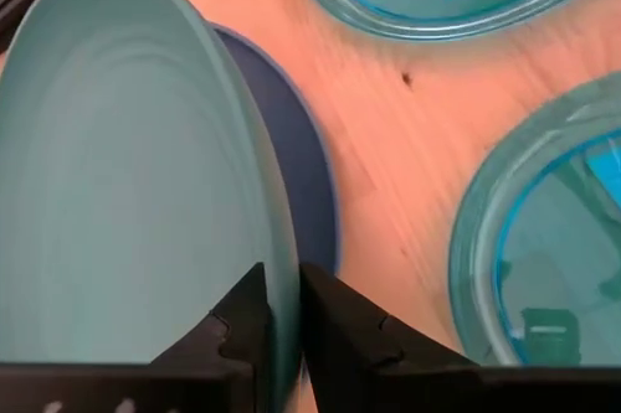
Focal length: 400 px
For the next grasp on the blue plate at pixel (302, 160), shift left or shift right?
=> It's right for the blue plate at pixel (302, 160).
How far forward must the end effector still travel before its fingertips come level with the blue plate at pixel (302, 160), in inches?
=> 3.6 inches ahead.
